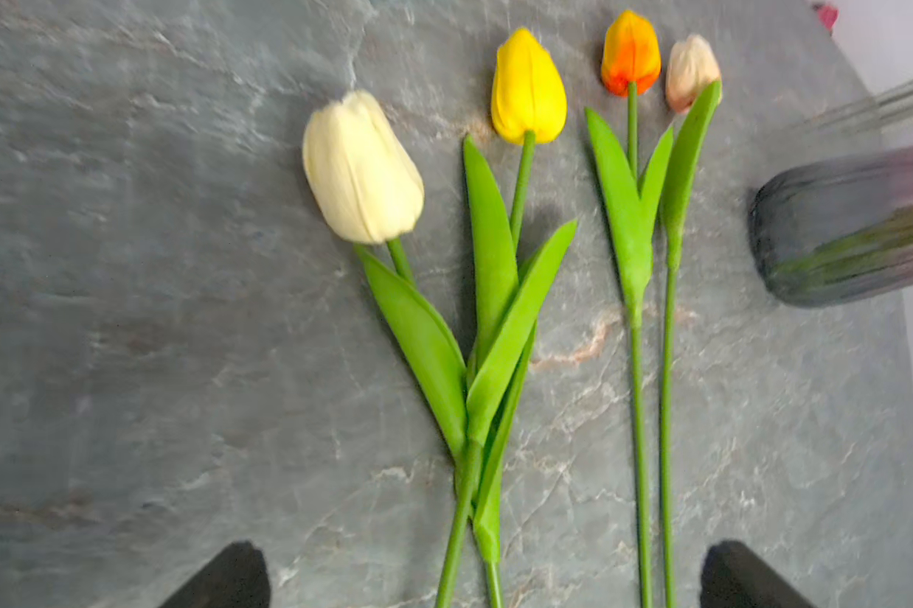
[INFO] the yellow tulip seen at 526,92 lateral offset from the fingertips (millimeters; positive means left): -22
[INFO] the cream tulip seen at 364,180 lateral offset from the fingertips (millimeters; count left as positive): 34
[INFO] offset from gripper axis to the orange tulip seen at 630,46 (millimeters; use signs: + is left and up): (-84, 76)
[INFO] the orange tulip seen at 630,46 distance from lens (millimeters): 270
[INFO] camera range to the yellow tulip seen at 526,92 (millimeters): 212
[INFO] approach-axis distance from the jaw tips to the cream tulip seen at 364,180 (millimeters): 87
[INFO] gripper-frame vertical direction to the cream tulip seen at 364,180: up
